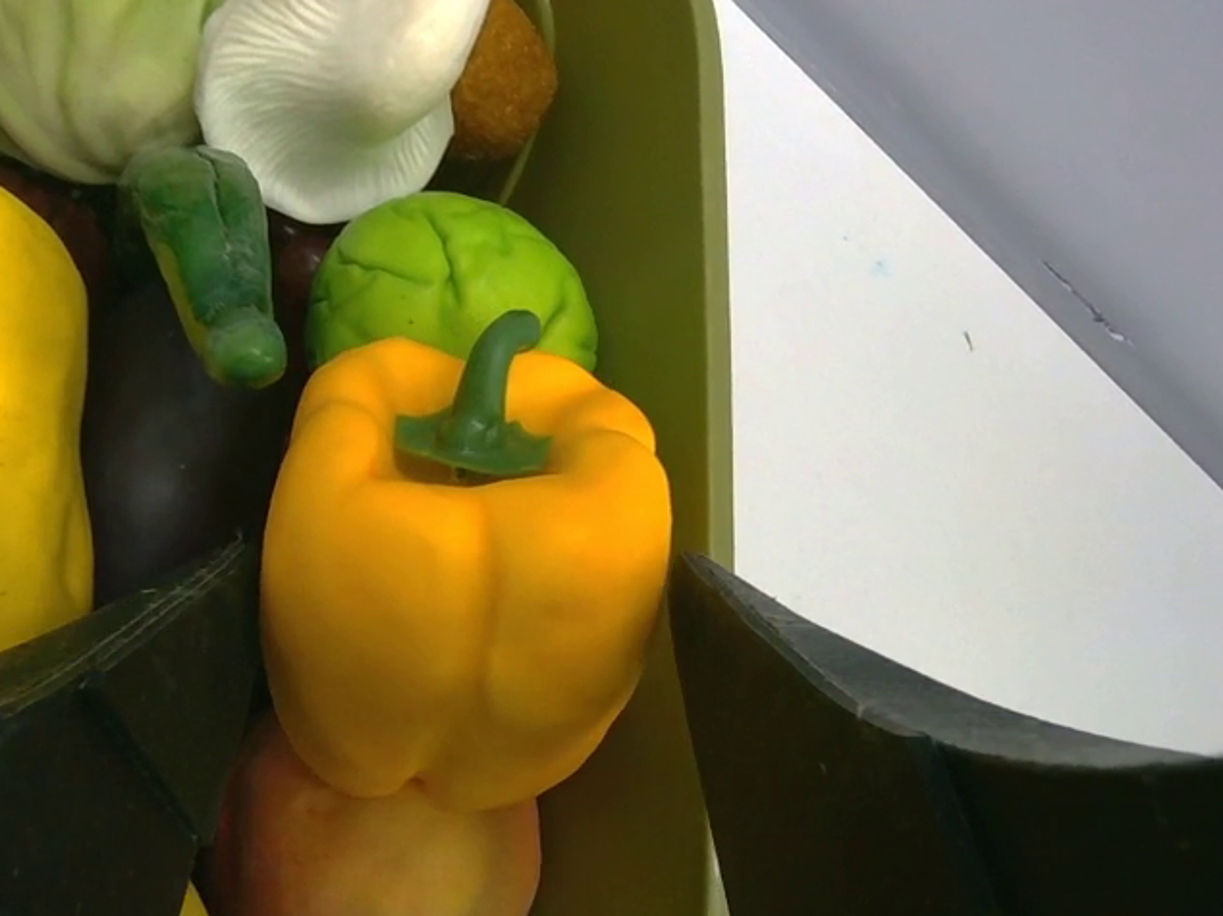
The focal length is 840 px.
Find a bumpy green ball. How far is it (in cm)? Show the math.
Pixel: (431, 270)
Endpoints: (315, 279), (582, 281)
Span in the image = √((582 − 315)² + (281 − 279)²) = 267 px
Actual span ≈ 5.9 cm
Depth = focal length × actual span / span in the image = 840 × 5.9 / 267 = 18.6 cm
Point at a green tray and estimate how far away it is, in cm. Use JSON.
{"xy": [625, 232], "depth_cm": 20.3}
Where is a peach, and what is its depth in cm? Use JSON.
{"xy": [375, 859], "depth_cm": 16.2}
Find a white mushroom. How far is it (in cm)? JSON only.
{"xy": [326, 87], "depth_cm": 17.3}
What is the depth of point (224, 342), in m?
0.112
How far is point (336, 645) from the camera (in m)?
0.120
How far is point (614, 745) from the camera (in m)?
0.181
